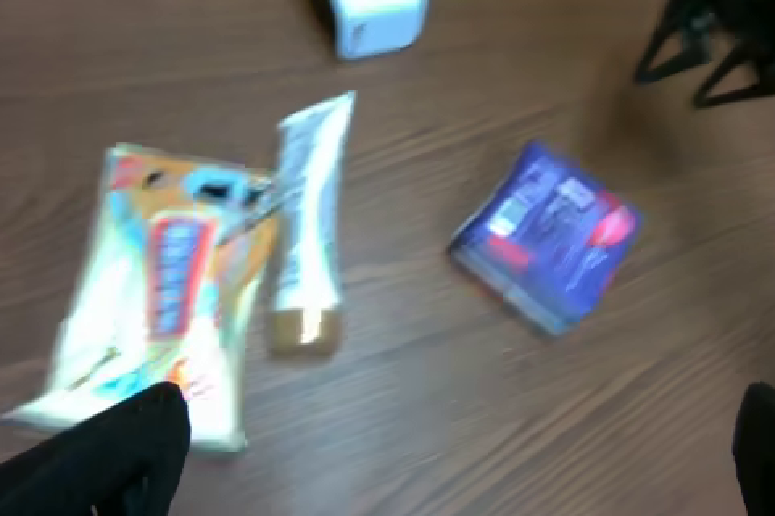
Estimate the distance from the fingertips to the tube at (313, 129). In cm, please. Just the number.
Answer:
36.9
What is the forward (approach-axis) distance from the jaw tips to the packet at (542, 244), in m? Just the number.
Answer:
0.313
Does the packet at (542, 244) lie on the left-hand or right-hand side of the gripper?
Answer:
right
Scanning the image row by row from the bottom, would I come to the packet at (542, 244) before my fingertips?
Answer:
no
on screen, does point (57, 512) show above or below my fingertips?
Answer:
below
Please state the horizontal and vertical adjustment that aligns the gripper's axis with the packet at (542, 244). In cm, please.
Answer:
right: 7.4, down: 13.1
